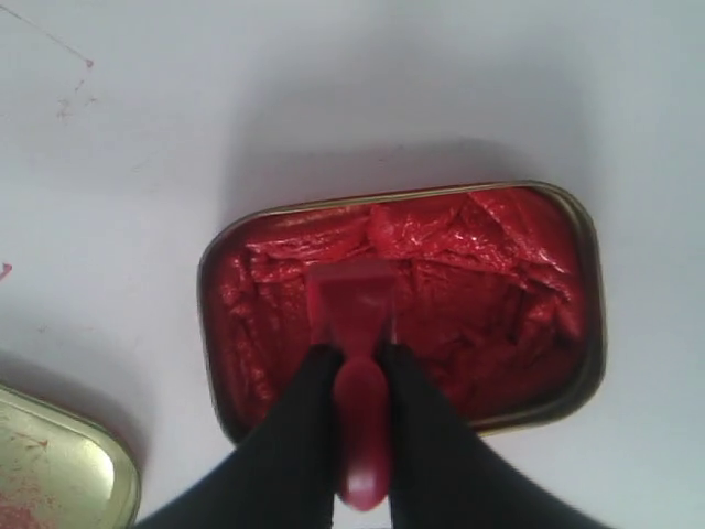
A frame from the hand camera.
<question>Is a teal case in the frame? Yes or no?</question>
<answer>no</answer>
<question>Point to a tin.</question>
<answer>(210, 320)</answer>
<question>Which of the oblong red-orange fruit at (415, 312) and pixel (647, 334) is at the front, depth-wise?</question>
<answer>no oblong red-orange fruit visible</answer>
